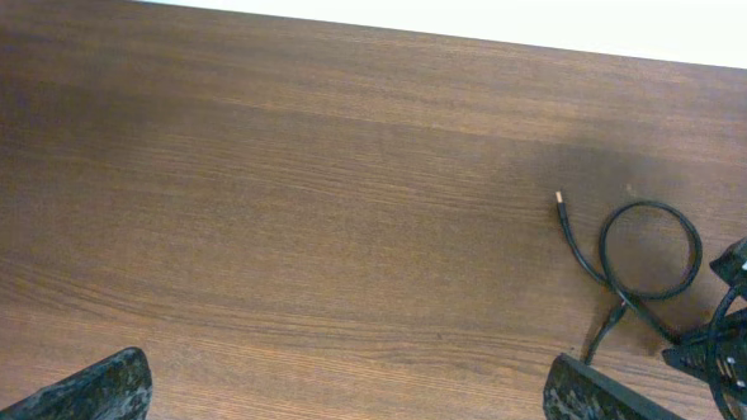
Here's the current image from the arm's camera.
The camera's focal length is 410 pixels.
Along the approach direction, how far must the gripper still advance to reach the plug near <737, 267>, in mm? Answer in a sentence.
Along the tool axis, the plug near <737, 267> sits beyond the tool tip by 206 millimetres.
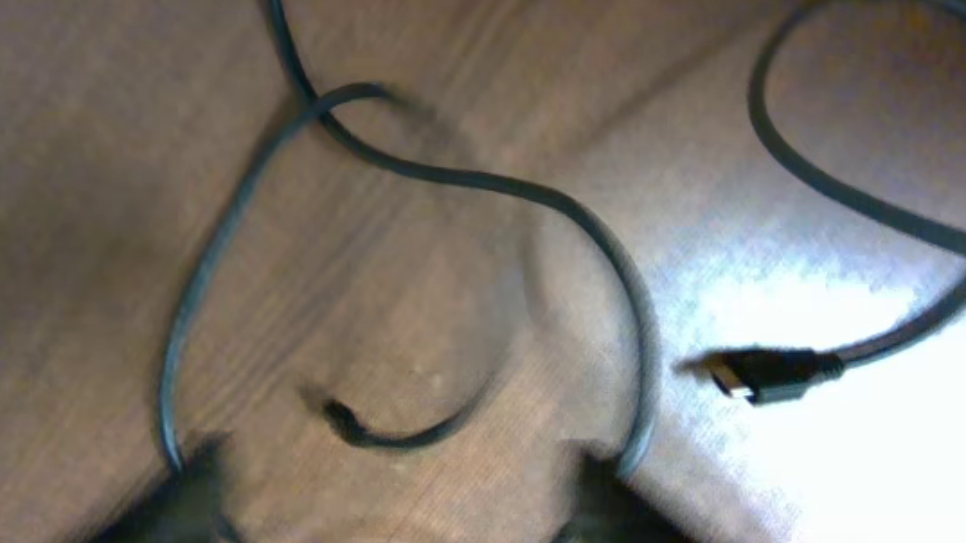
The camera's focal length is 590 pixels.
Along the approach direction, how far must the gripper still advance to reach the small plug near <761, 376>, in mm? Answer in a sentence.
Along the tool axis, the small plug near <761, 376> sits beyond the tool tip by 123 millimetres.
